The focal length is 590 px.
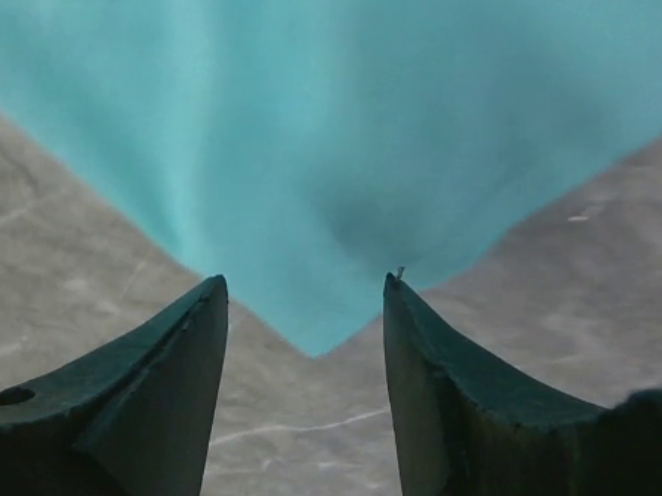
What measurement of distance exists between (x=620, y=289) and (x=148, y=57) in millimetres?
188

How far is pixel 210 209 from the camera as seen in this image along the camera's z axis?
0.20 meters

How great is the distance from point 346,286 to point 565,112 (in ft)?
0.32

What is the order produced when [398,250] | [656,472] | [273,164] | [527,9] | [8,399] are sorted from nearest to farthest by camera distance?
[656,472] < [8,399] < [527,9] < [273,164] < [398,250]

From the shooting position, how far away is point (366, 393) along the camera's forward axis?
0.850 feet

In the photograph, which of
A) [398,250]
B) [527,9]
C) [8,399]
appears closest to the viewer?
[8,399]

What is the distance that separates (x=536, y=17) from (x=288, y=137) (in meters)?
0.08

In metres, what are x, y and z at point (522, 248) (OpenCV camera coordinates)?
(0.069, 0.000, 0.211)

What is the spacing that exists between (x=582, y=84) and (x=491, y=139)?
0.100ft

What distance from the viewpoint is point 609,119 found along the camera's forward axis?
0.590 feet

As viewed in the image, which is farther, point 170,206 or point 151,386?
point 170,206

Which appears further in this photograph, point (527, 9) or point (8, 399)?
point (527, 9)

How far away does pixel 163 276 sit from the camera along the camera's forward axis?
21.3cm

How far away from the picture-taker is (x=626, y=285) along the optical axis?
0.734ft

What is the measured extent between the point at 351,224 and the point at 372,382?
0.09 meters

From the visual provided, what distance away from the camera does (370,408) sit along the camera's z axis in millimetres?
265

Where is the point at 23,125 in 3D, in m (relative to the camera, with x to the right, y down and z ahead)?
(-0.093, -0.037, 0.174)

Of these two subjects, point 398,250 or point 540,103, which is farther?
point 398,250

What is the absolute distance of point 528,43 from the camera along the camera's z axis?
0.537ft

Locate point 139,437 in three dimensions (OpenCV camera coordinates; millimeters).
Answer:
(-27, 26, 82)

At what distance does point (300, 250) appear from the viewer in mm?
208

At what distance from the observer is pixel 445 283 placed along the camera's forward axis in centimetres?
22.0

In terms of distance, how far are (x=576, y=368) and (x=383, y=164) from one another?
0.442 ft
